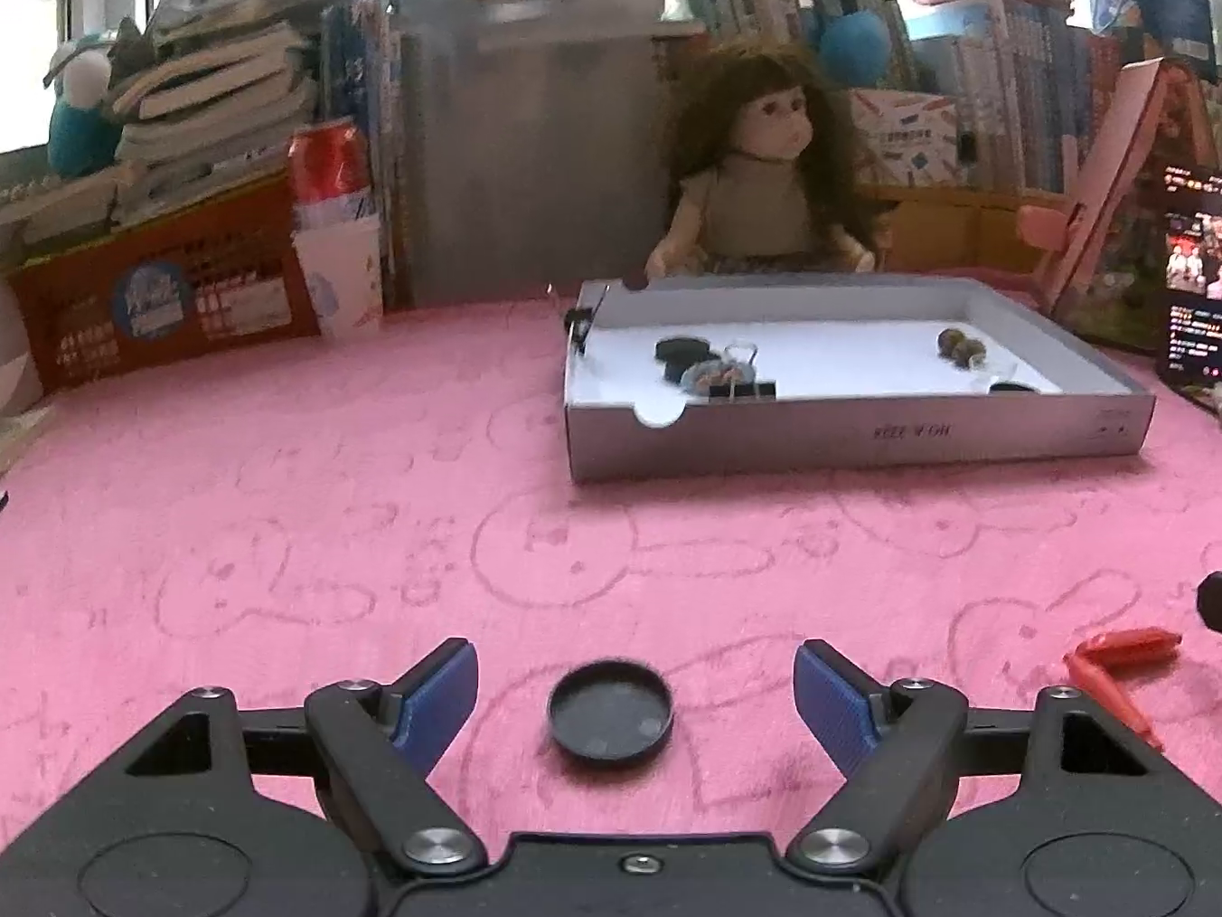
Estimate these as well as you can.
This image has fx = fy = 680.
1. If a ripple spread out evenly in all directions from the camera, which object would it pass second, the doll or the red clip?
the doll
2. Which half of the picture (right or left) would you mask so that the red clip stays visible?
left
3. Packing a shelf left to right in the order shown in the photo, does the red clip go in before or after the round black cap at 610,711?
after
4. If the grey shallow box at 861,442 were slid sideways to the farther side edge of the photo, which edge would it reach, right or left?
left
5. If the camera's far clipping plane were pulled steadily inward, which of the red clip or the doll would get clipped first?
the doll
